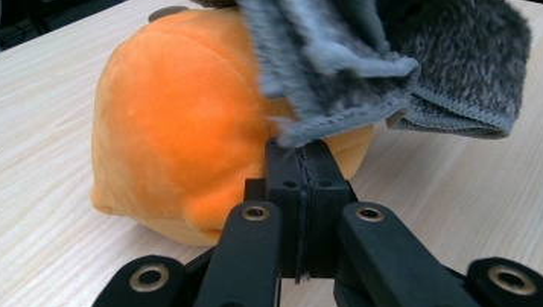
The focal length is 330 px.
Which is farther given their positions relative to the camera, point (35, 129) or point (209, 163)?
point (35, 129)

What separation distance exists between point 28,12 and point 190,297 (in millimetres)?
1417

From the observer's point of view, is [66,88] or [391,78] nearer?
[391,78]

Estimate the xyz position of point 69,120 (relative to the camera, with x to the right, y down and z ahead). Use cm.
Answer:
(-16.1, -2.6, 25.7)

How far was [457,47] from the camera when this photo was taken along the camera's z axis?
122 millimetres

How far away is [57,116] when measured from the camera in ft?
0.858

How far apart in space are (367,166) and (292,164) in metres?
0.134

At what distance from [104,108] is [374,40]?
0.101 metres

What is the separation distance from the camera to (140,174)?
0.131 m

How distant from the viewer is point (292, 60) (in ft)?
0.340

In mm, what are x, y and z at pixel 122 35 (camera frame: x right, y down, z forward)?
(-162, -128, 350)

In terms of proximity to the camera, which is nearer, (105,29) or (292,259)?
(292,259)

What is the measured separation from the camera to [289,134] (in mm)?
95

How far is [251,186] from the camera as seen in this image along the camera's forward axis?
0.093 metres

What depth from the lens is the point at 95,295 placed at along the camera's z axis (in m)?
0.165

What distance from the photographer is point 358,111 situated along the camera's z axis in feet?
0.357

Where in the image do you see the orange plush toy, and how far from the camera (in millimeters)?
(178,116), 123 millimeters

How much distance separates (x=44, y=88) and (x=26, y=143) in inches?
2.81
